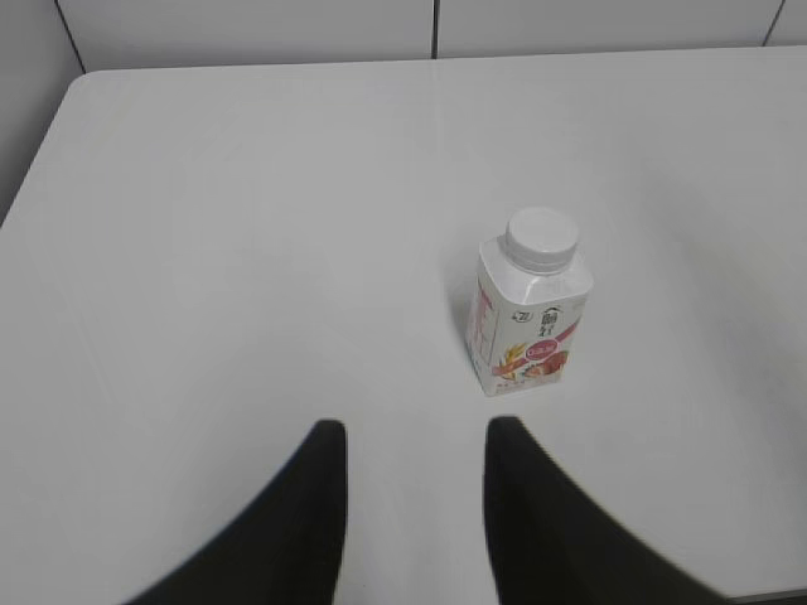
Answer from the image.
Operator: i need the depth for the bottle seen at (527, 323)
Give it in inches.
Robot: Roughly 13.6 in.
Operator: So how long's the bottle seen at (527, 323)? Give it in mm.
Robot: around 115 mm
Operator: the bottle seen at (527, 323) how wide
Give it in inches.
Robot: About 2.5 in, judging by the image.
